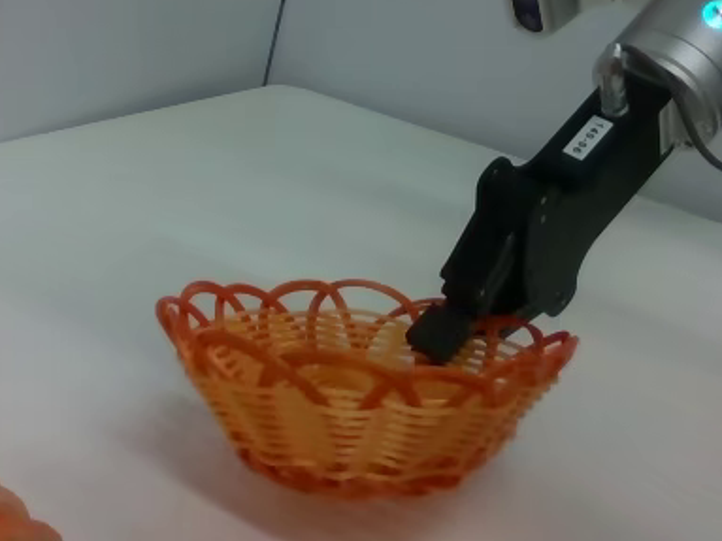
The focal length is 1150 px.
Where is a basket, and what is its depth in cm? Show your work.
Pixel: (321, 396)
Edge pixels: (174, 344), (514, 432)
Apparent size = √((514 − 174)² + (432 − 344)²) = 351 px
Real size ≈ 11.6 cm
Distance from the camera = focal length × real size ÷ apparent size = 1150 × 11.6 ÷ 351 = 38.0 cm
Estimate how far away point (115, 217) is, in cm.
59.3
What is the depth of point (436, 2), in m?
0.89
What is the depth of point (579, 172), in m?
0.39
